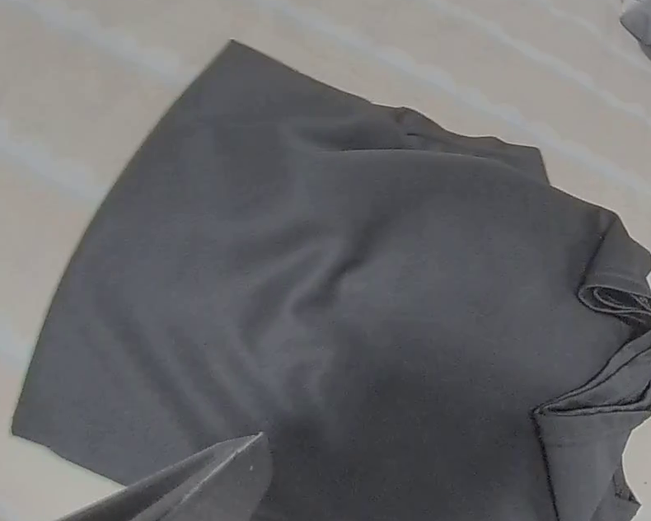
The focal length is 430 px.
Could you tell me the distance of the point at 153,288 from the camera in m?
0.179

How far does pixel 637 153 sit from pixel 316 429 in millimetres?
306

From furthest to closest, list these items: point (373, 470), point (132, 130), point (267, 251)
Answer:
1. point (132, 130)
2. point (267, 251)
3. point (373, 470)

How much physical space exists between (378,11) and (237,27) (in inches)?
3.67

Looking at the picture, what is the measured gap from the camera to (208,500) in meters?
0.082

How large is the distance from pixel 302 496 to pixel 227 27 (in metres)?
0.243

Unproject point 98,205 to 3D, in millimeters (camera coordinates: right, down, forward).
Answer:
(-107, -24, 198)

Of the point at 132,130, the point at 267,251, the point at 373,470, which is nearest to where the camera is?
the point at 373,470

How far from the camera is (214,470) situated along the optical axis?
8.6 centimetres

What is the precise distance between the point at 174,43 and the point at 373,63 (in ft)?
0.382

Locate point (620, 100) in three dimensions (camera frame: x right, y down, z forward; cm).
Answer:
(23.9, -13.7, 28.4)

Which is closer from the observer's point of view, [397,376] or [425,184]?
[397,376]

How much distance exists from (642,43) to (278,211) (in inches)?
15.86

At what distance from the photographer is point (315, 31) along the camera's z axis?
0.247 meters

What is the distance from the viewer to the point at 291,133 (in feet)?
0.677

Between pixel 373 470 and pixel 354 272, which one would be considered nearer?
pixel 373 470

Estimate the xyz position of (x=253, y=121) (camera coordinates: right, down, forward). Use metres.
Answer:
(-0.037, -0.066, 0.207)

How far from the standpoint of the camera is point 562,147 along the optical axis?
255 millimetres

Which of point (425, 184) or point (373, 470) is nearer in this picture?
point (373, 470)

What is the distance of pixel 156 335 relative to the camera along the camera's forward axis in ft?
0.573

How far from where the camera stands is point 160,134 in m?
0.199

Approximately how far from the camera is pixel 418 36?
10.26 inches

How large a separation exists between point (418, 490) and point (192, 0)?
287 mm
